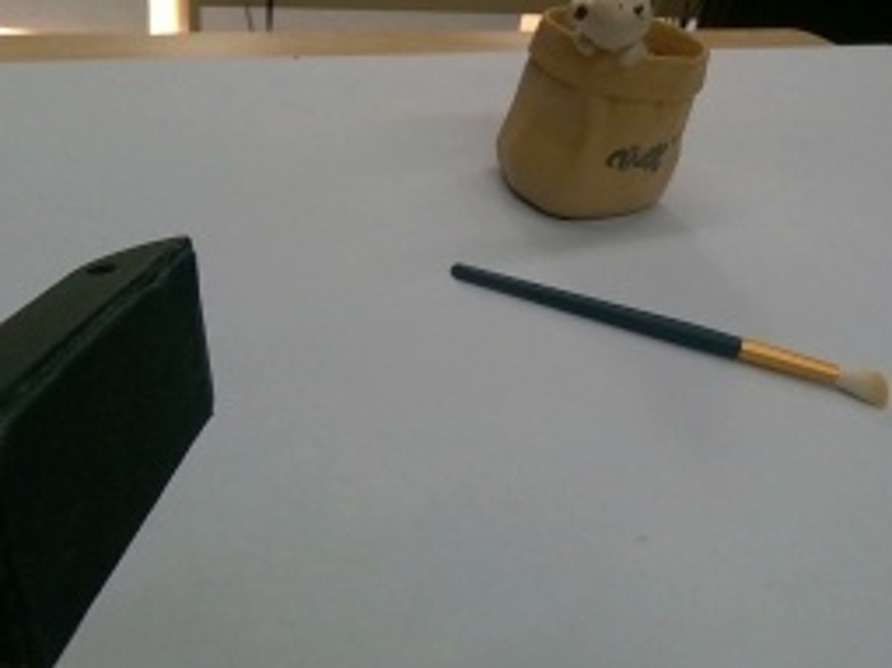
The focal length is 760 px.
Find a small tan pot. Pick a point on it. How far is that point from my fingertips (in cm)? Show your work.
Where the fingertips would meet: pixel (567, 302), depth ~ 11.4 cm
Small tan pot: pixel (599, 113), depth ~ 31.2 cm
Ahead = object depth - fingertip depth = 31.2 - 11.4 = 19.8 cm
Right of the fingertips ~ 3.0 cm
Down from the fingertips ~ -6.4 cm
Total distance = sqrt(ahead**2 + right**2 + down**2) = sqrt(19.8**2 + 3.0**2 + (-6.4)**2) = 21.0 cm
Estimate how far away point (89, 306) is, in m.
0.073
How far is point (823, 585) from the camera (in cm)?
20.0
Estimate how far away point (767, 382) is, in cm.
26.8
